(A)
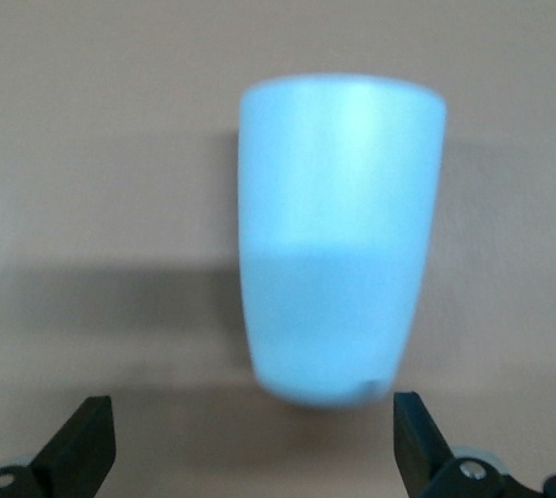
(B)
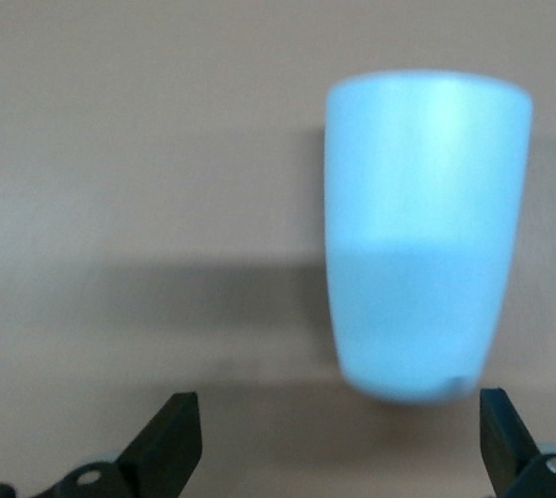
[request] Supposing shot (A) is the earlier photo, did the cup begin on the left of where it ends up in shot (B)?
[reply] yes
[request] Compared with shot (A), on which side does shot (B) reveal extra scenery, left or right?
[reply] left
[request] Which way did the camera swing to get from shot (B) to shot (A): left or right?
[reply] right
